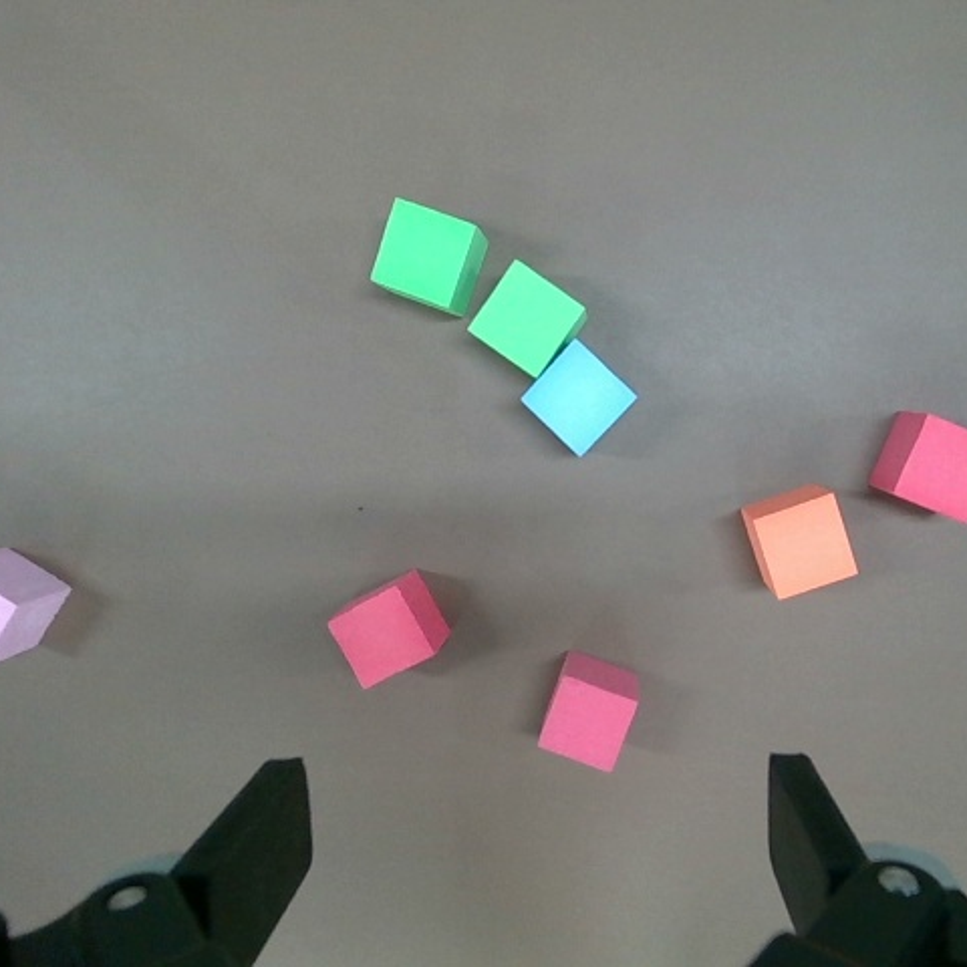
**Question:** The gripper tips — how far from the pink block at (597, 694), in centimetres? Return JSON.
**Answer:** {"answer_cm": 41.5}

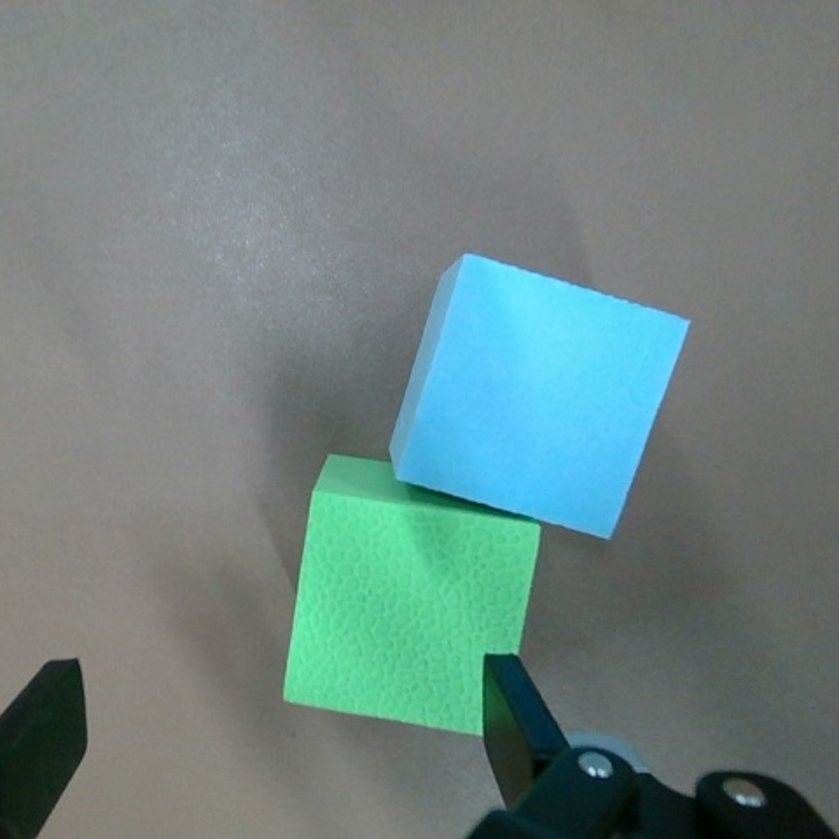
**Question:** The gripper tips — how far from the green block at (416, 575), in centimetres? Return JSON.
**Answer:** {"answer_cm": 4.1}

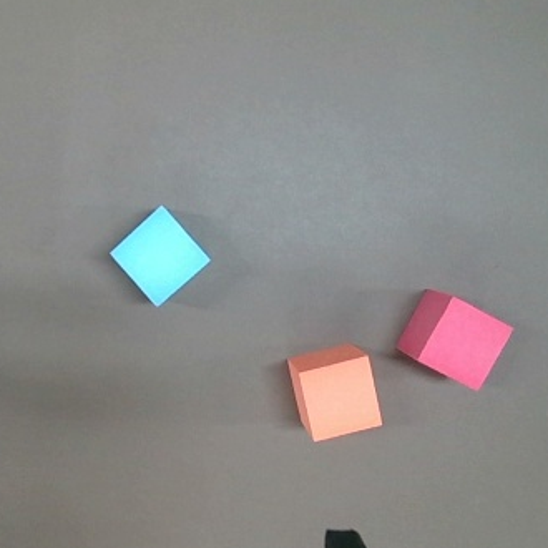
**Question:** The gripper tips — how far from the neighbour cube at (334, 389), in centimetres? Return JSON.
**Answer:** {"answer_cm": 40.2}

